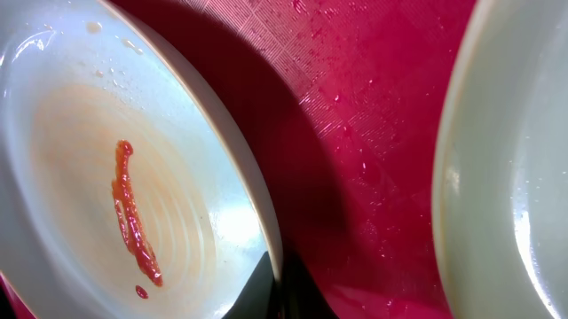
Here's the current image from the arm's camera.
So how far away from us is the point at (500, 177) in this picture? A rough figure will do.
2 in.
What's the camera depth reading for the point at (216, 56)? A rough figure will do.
3 in.
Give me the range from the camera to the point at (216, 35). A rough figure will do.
3 in.
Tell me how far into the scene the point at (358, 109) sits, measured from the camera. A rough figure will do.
3 in.
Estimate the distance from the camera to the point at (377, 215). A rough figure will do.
3 in.
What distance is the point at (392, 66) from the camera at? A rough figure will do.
3 in.
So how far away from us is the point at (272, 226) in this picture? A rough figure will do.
3 in.
